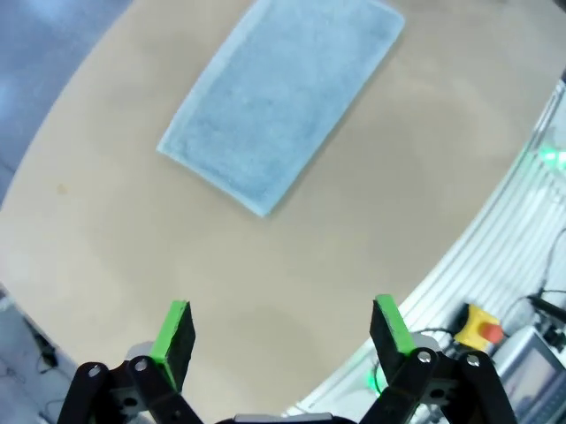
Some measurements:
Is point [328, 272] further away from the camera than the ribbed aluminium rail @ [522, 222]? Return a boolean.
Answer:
False
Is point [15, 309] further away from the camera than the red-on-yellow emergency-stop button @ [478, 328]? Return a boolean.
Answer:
True
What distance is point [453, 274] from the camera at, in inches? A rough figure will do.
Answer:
It's roughly 23in from the lens.
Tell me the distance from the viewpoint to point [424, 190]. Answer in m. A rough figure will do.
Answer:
Close to 0.42m.
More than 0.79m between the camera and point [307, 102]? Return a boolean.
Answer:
False
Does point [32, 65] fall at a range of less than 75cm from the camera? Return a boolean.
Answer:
False
